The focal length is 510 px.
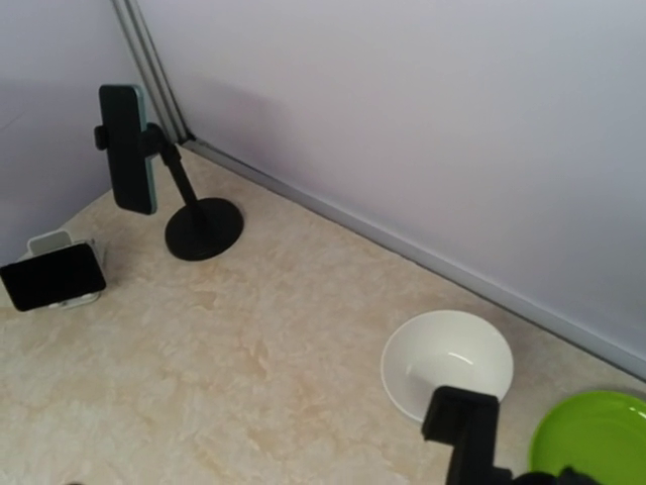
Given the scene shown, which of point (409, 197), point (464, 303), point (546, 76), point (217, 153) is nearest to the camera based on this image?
point (546, 76)

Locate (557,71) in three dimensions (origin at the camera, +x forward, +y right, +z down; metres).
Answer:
(0.370, 0.188, -0.134)

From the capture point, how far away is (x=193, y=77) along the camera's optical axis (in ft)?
2.576

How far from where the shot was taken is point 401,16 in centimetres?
44.2

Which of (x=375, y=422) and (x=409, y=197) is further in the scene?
(x=409, y=197)

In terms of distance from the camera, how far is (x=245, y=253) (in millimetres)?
679

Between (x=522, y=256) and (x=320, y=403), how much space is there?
0.263m

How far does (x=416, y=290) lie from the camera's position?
591 millimetres

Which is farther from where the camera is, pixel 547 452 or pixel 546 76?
pixel 547 452

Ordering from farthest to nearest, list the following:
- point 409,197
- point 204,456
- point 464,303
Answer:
point 409,197 → point 464,303 → point 204,456

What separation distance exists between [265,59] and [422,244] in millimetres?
304

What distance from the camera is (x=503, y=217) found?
0.515 meters

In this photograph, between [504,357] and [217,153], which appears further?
[217,153]

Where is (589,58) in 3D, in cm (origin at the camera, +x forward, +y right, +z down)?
(34.5, 20.2, -13.8)

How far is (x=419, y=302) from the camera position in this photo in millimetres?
578

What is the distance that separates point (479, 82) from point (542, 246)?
182mm

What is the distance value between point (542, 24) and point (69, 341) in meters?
0.632

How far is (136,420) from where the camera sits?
0.528 m

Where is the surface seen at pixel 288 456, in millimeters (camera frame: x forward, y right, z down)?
(477, -29, 206)

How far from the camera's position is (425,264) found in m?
0.632

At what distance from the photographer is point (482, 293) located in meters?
0.586

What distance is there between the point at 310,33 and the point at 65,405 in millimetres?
509

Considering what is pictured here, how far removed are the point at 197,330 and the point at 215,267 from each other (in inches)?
3.98
